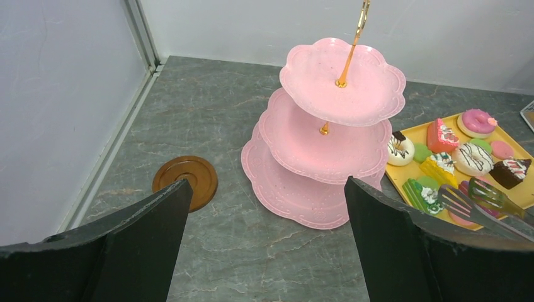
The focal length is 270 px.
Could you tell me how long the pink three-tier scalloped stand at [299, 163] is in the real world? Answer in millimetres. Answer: I make the pink three-tier scalloped stand at [299, 163] about 282 mm.
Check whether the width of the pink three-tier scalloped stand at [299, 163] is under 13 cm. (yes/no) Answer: no
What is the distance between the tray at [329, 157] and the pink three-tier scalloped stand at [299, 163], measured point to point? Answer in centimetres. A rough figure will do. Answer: I get 5 cm.
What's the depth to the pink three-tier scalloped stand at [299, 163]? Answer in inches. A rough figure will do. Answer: Roughly 15 in.
